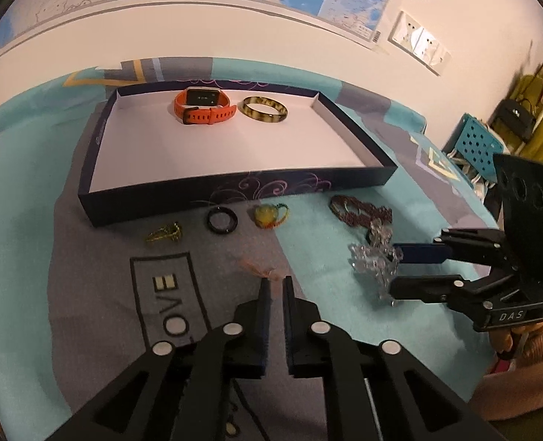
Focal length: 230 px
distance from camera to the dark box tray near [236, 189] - 158 millimetres
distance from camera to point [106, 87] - 230 millimetres
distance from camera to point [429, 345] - 134 millimetres
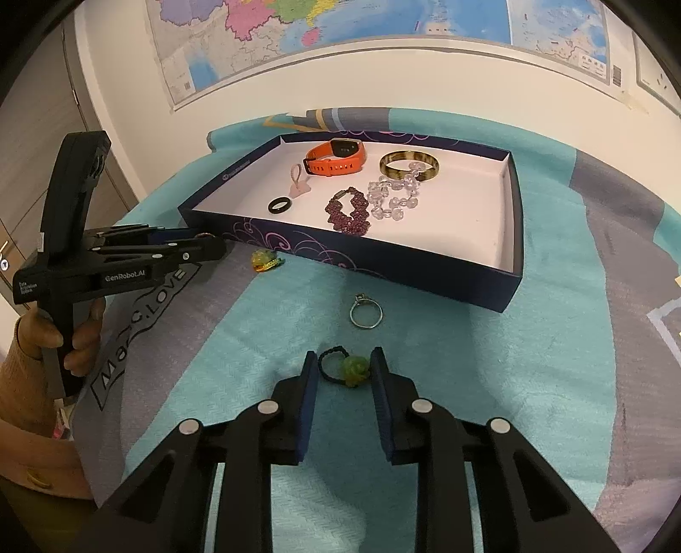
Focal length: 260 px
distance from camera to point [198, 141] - 540 millimetres
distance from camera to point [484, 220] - 179 millimetres
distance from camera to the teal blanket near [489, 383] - 108 millimetres
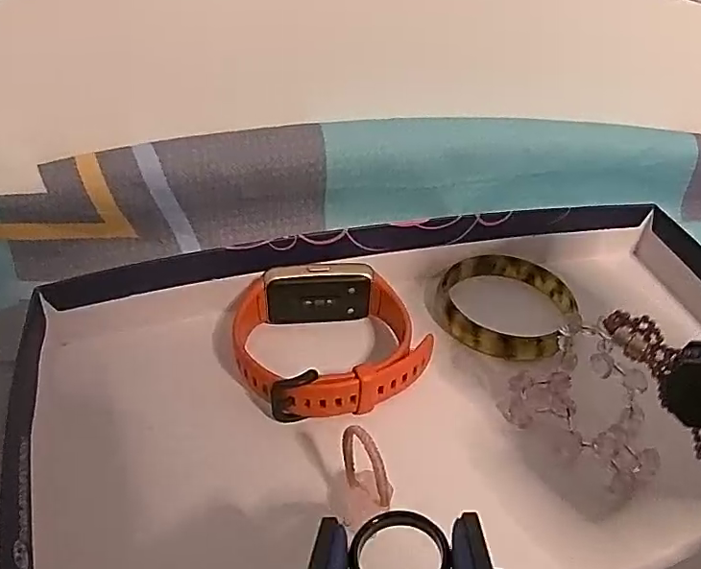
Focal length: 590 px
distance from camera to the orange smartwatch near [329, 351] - 225 millimetres
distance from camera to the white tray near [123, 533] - 156 millimetres
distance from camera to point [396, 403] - 206 millimetres
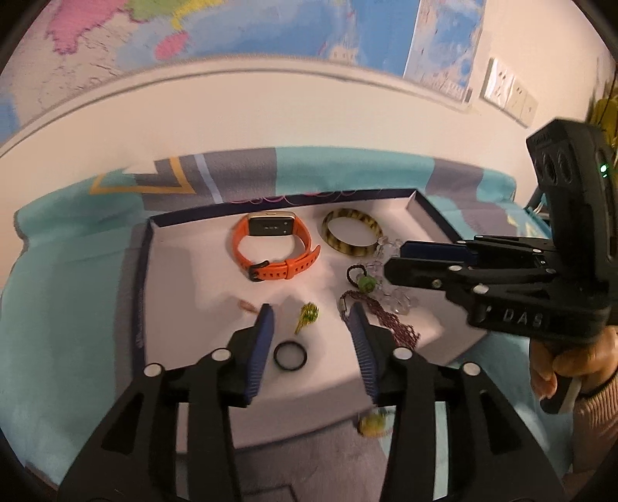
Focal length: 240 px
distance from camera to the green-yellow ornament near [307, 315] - 165 millimetres
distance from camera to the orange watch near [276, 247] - 209 millimetres
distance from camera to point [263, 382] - 131 millimetres
